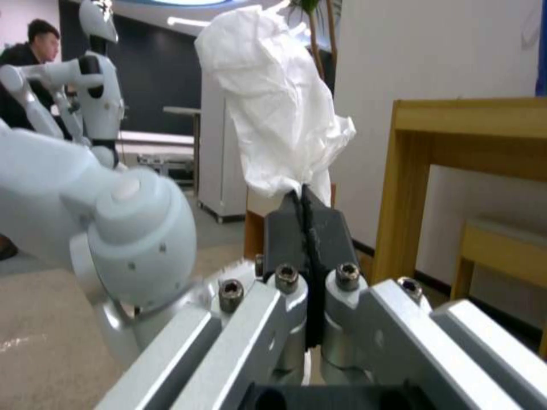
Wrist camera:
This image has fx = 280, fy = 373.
Q: What's the straight distance from the spot at pixel (x=483, y=263) over to the spot at pixel (x=396, y=245), in m?
A: 0.39 m
Q: Of the spot at pixel (x=491, y=95) and the spot at pixel (x=111, y=288), which is a longer way from the camera?
A: The spot at pixel (x=491, y=95)
Q: how far away is the spot at pixel (x=483, y=263) from the camera in this shot
(in m)
A: 1.23 m
Q: Would the spot at pixel (x=396, y=245) be farther from the viewpoint than the spot at pixel (x=213, y=185)? True or false?
A: False
Q: What's the z-distance of the spot at pixel (x=424, y=37) from the camera, in m?
A: 1.61 m
Q: How far is the spot at pixel (x=419, y=188) from where the picture was taken, in m?
A: 1.57 m
